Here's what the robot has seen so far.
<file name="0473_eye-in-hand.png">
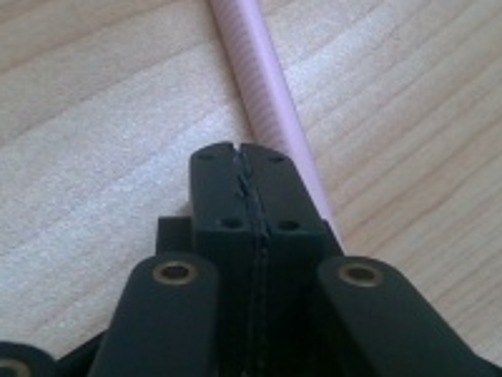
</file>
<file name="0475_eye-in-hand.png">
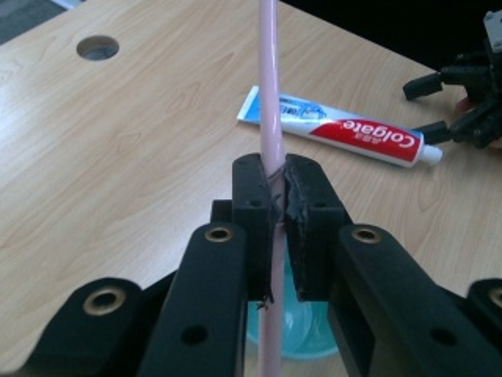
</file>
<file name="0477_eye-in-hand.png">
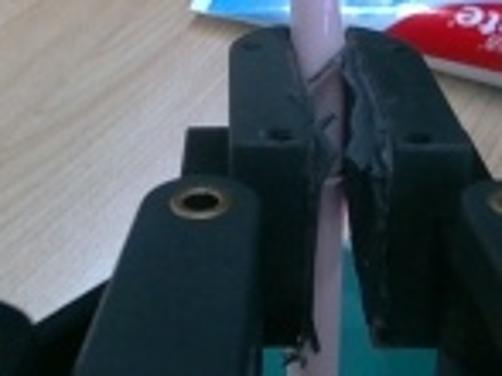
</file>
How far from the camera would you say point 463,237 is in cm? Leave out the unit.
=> 7.8
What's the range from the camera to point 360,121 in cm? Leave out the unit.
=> 9.7
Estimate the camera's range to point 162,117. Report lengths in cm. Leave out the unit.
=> 29.3
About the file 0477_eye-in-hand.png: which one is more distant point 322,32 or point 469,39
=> point 469,39
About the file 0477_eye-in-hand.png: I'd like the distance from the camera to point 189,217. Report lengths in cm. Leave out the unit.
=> 7.7
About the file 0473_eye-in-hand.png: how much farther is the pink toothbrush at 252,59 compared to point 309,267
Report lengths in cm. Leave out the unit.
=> 4.1
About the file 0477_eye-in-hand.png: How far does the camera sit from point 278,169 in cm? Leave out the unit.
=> 8.5
